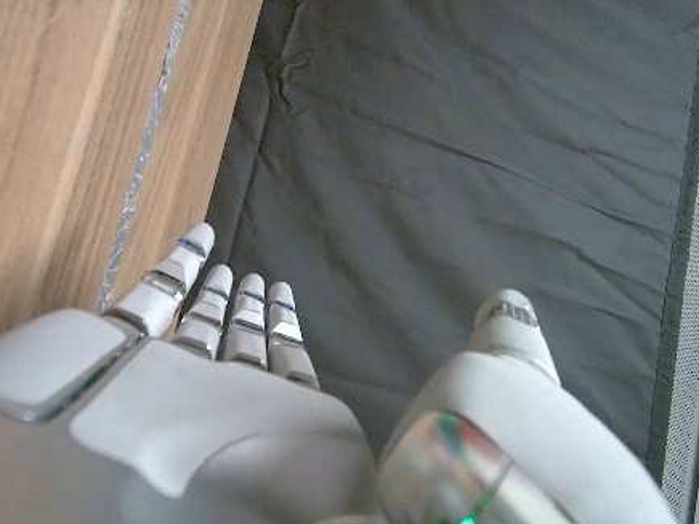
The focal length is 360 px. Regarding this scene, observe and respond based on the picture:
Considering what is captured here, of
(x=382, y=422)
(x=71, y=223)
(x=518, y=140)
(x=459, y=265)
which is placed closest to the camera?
(x=71, y=223)

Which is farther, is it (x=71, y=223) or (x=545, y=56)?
(x=545, y=56)

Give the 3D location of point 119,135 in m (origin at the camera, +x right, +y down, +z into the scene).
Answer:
(-0.143, -0.073, 0.203)

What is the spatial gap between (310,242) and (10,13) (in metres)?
0.45

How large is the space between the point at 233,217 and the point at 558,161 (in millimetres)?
572

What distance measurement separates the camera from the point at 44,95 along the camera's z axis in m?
0.13

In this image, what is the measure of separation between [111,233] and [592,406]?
749 mm

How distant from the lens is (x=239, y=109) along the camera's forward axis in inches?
21.42

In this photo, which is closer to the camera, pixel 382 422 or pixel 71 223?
pixel 71 223

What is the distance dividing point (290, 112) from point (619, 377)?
2.243 ft

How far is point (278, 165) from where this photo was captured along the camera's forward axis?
0.55m

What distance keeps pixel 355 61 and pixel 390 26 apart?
0.293 feet

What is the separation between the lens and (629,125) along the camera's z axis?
0.75 meters

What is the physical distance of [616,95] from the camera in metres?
0.75

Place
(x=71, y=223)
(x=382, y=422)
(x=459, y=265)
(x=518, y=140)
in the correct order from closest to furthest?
1. (x=71, y=223)
2. (x=382, y=422)
3. (x=459, y=265)
4. (x=518, y=140)

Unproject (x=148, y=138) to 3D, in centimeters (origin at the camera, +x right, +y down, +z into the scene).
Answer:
(-15.0, -8.5, 24.7)

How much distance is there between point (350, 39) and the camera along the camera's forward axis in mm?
611

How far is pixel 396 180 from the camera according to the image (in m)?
0.60

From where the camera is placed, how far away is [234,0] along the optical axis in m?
0.40

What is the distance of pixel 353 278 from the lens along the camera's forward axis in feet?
1.85

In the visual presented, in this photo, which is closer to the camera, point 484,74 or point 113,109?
point 113,109

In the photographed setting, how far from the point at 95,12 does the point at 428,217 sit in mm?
520

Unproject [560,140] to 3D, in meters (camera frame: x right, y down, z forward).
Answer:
(0.361, -0.197, 0.708)
